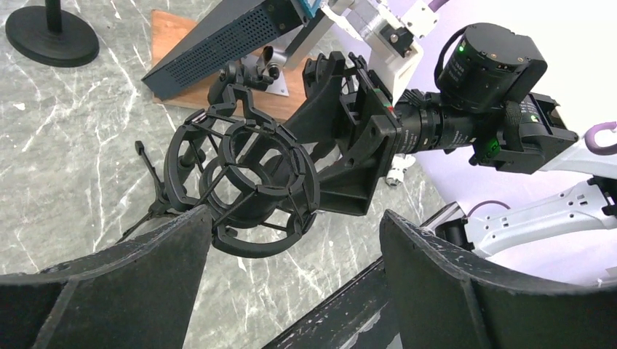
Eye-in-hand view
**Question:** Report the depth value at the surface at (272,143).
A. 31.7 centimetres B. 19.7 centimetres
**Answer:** B

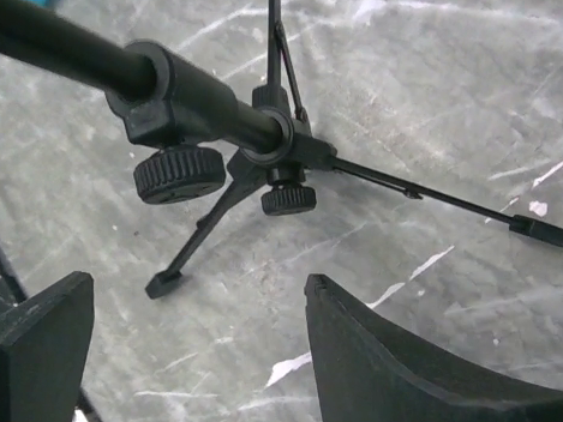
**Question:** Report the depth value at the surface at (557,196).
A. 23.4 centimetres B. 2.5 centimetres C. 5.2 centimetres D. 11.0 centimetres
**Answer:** A

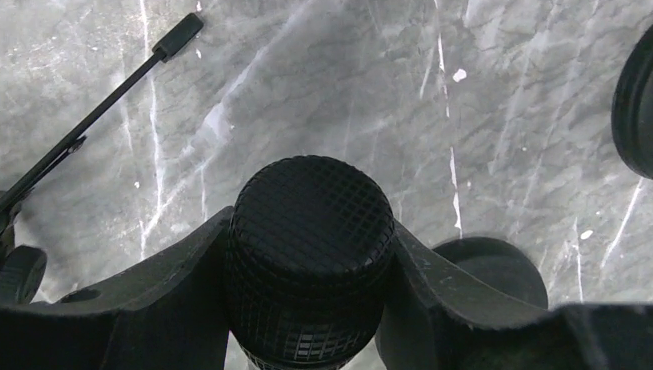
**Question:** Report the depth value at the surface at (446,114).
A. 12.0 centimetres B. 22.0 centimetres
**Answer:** B

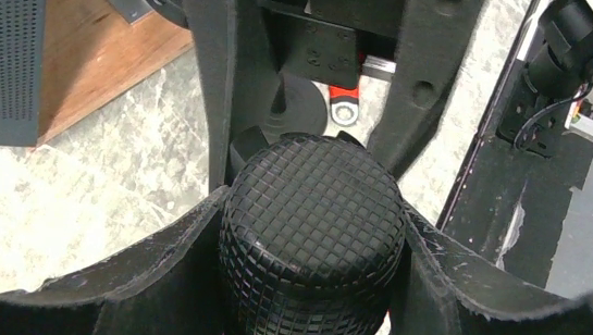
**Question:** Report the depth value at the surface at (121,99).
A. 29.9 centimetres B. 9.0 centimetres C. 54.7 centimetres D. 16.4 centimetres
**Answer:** C

